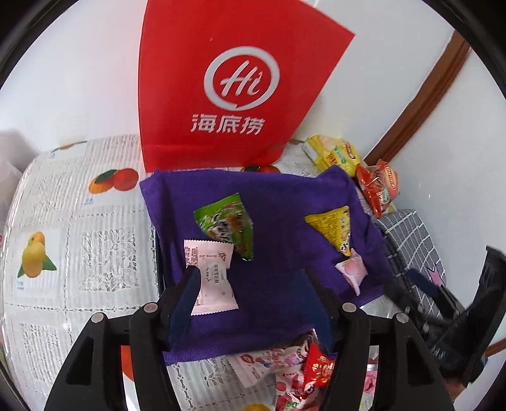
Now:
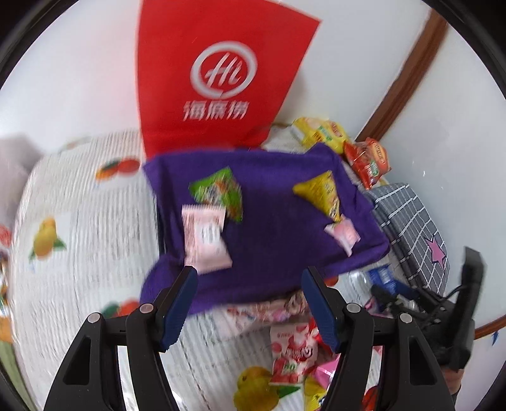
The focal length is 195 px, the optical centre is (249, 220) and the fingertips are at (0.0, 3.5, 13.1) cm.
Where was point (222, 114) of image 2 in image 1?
[235, 128]
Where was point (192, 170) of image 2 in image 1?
[196, 194]
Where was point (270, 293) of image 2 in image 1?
[279, 338]
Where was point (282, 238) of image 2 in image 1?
[292, 276]
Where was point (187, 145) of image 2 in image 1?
[192, 161]
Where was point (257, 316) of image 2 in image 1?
[272, 363]
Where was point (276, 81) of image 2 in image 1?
[298, 97]
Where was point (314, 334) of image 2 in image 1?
[318, 373]
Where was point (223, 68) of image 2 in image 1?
[241, 78]
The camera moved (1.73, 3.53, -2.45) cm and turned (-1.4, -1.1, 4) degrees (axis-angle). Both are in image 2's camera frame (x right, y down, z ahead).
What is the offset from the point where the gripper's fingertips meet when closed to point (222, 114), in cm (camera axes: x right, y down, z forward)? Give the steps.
In image 1: (235, 128)
Lens distortion: too large to triangulate
Depth by eye ≈ 26.0 cm
Right of the camera ≈ -4.0 cm
Down from the camera ≈ -15.9 cm
Offset = (right, down, depth) - fingertips = (-4.0, -15.9, 26.0) - (0.0, 3.5, 13.1) = (-4.0, -19.4, 12.9) cm
Between the fingers? no
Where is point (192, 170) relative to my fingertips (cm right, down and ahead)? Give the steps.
In image 1: (196, 194)
Lens distortion: too large to triangulate
Depth by eye ≈ 26.6 cm
Right of the camera ≈ -8.3 cm
Down from the camera ≈ -7.2 cm
Offset = (right, down, depth) - fingertips = (-8.3, -7.2, 26.6) - (0.0, 3.5, 13.1) = (-8.3, -10.7, 13.5) cm
Between the fingers? no
